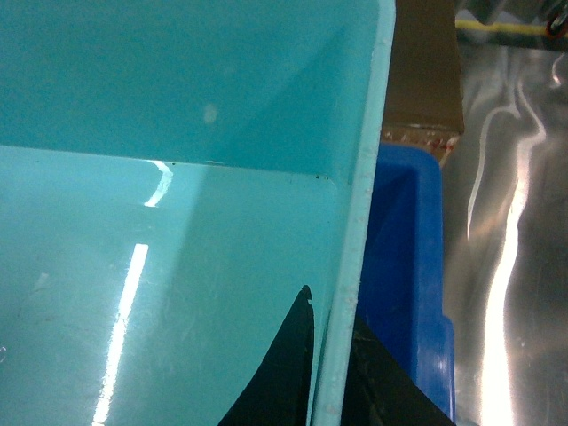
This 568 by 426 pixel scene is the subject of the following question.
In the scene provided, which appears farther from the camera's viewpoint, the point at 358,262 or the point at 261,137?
the point at 261,137

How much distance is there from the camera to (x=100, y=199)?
0.593 feet

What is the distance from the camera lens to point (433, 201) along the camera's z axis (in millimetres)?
228

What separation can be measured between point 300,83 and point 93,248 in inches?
5.00

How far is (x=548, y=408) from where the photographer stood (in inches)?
19.38

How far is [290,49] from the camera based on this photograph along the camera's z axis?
0.367ft

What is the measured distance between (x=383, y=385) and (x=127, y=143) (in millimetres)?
162

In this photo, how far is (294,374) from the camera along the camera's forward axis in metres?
0.068

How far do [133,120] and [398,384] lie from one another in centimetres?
15.1

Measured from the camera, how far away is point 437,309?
19.7 cm

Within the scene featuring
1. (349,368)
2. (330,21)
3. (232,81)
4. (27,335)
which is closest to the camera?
(349,368)

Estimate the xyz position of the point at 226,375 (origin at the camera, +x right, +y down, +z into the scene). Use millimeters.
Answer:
(-27, 65, 150)

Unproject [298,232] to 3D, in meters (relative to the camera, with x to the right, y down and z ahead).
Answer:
(0.004, 0.006, 0.166)

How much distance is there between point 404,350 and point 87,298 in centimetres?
16.5

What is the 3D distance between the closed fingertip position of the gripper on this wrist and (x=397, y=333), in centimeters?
13.2

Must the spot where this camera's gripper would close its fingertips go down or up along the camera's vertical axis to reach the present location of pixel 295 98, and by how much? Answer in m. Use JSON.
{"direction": "up", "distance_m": 0.068}

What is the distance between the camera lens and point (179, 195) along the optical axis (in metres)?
0.177

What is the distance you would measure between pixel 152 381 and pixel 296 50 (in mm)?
142

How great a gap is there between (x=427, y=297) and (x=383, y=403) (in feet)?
0.492

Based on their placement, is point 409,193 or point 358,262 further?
point 409,193

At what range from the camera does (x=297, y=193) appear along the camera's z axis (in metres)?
0.172

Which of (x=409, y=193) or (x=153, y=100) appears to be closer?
(x=153, y=100)

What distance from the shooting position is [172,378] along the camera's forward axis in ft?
0.495

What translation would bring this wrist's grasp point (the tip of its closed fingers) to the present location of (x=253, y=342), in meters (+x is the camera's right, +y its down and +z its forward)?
(-0.025, 0.030, 0.052)

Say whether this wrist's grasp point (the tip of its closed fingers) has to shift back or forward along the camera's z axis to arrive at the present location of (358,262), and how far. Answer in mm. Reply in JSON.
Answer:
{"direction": "back", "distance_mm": 25}

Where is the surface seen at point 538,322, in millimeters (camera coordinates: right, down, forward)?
(388, 159, 551)

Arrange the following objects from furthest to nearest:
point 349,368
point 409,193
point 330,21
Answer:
point 409,193, point 330,21, point 349,368
